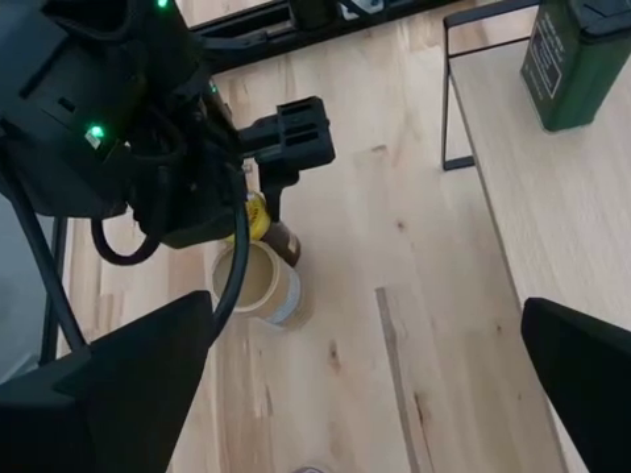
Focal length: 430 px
Prompt: From where the camera stands, is the surface at x=415, y=120 or the surface at x=36, y=108 closer?
Response: The surface at x=36, y=108.

Prompt: At what distance from the camera does the surface at x=311, y=189 appear in mm? A rough figure will do. Say it as you would aloud.
Response: Four hundred seventy-four millimetres.

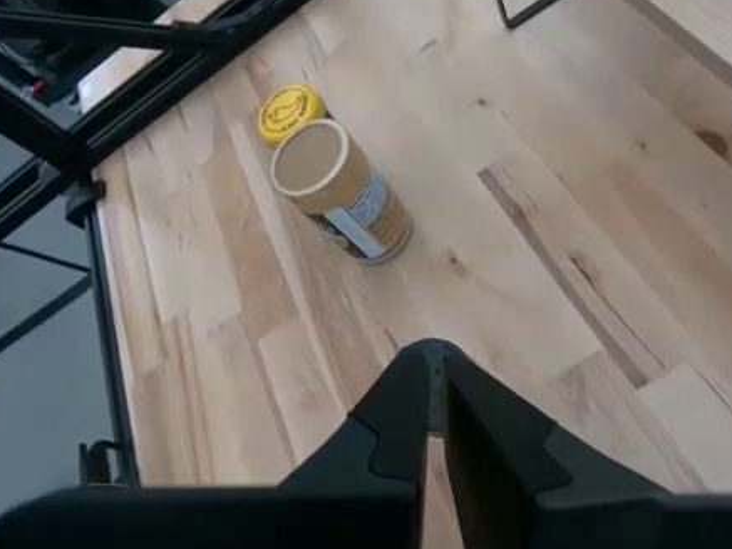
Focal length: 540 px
Prompt: From where the camera stands, is the surface at x=670, y=81 or the surface at x=0, y=394 closer?
Response: The surface at x=670, y=81.

Prompt: At what distance from the camera does the surface at x=628, y=410 appear in mm? A rough figure will do. Say it as you would aloud.
Response: Three hundred ten millimetres.

